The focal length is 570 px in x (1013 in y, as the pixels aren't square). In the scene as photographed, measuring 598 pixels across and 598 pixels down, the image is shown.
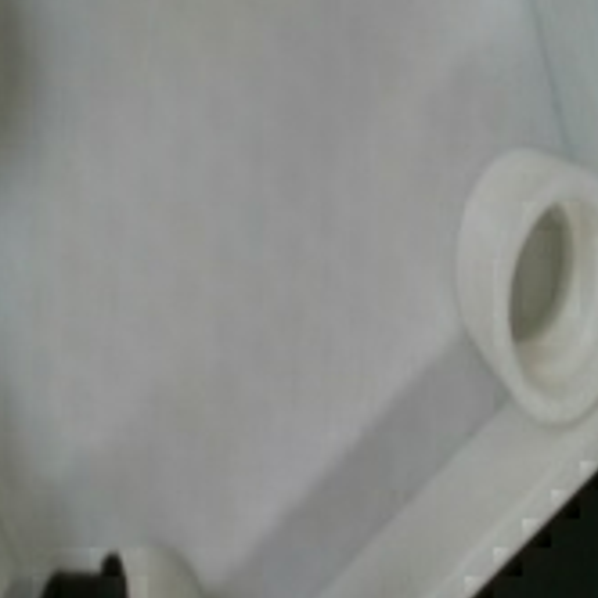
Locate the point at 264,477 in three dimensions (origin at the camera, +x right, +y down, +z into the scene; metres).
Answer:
(-0.009, 0.027, 0.151)

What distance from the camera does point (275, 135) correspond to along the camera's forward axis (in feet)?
0.459

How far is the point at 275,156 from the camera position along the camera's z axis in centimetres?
14.1

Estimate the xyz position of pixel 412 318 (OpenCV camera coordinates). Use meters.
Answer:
(0.030, 0.003, 0.149)

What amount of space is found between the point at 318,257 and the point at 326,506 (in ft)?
0.127

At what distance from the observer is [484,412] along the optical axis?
0.154 meters

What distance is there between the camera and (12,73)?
0.438 ft

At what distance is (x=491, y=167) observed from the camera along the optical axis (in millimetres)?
144

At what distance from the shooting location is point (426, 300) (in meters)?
0.149

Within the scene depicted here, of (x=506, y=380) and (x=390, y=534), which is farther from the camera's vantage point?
(x=390, y=534)

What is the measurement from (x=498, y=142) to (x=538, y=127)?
0.035ft

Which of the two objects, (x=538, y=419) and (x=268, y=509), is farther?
(x=268, y=509)

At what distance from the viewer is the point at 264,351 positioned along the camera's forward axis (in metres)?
0.147

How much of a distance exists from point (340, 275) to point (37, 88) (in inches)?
2.96

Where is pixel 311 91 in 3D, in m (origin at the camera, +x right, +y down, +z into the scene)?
(0.003, -0.029, 0.139)

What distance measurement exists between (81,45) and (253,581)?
87mm

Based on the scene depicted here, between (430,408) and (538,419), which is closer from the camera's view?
(538,419)

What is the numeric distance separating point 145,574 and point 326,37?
0.087 metres

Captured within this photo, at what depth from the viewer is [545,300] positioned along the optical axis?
0.489 ft

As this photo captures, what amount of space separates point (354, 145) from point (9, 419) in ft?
0.306

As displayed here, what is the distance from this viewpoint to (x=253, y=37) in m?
0.137
